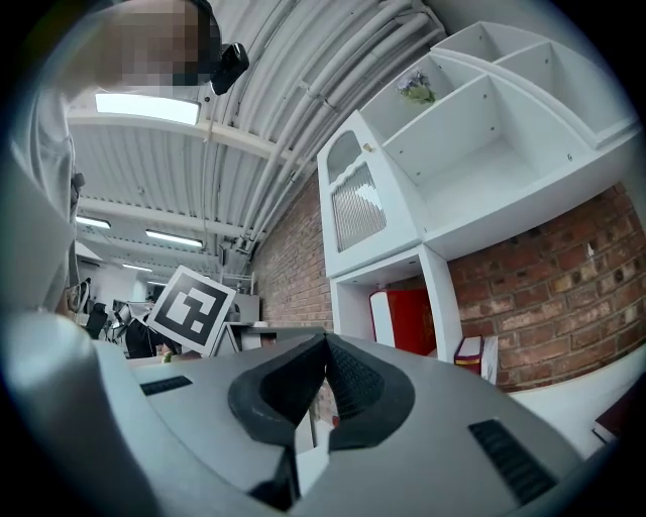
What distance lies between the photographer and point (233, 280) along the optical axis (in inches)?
98.63

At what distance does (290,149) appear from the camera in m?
1.487

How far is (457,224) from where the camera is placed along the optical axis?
215mm

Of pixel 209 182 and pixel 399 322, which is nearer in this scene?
pixel 399 322

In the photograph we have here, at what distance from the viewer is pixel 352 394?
0.071 metres

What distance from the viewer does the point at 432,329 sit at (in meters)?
0.360

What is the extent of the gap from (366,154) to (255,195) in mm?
1635

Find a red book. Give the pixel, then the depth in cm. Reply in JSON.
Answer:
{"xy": [409, 317], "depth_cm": 30.4}

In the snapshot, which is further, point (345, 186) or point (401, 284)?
point (401, 284)

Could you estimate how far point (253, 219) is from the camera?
2.234 m

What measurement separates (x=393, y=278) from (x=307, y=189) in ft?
4.640

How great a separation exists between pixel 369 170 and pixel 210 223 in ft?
10.342

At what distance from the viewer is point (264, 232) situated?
266.4cm

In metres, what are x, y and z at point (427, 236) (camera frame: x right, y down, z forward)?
(0.197, -0.044, 0.261)

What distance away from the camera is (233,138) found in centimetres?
113.7

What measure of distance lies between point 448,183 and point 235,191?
250.7cm

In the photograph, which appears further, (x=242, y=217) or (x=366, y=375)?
(x=242, y=217)

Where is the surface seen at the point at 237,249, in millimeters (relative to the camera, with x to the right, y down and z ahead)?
(-1788, -194, 2852)
